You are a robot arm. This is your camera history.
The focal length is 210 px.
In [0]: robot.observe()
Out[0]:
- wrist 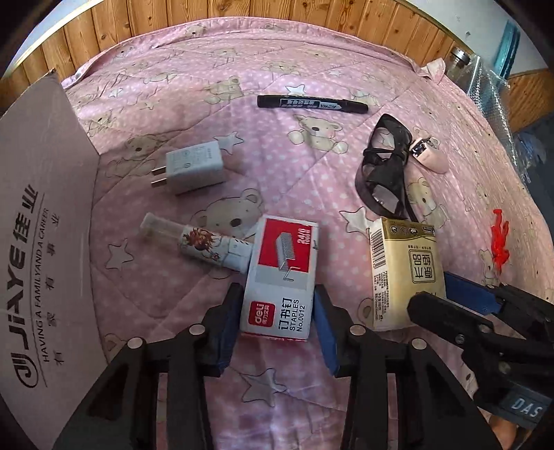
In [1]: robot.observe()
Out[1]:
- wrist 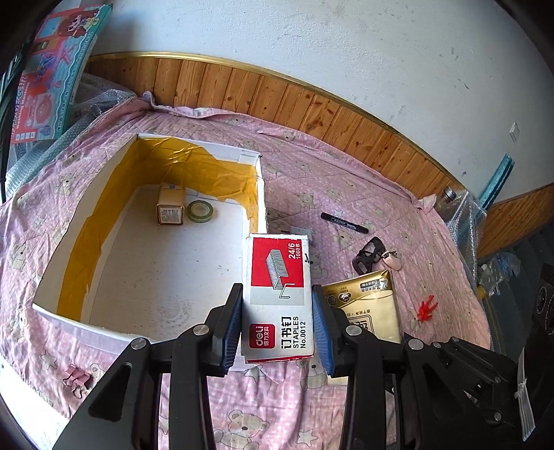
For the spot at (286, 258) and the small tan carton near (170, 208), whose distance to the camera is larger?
The small tan carton near (170, 208)

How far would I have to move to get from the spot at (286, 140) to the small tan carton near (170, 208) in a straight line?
50.4 centimeters

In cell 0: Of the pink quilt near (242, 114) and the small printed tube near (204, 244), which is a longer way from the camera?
The pink quilt

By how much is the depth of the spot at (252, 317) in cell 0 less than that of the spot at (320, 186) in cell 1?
48.1 centimeters

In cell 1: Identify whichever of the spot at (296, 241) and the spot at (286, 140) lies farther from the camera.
The spot at (286, 140)

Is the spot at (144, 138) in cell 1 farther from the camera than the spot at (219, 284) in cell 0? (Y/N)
Y

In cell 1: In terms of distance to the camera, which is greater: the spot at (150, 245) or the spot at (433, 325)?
The spot at (433, 325)

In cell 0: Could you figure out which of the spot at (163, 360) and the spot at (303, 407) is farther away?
The spot at (303, 407)

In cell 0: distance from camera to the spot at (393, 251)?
12.0 centimeters

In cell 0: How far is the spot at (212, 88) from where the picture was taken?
20.8 centimeters

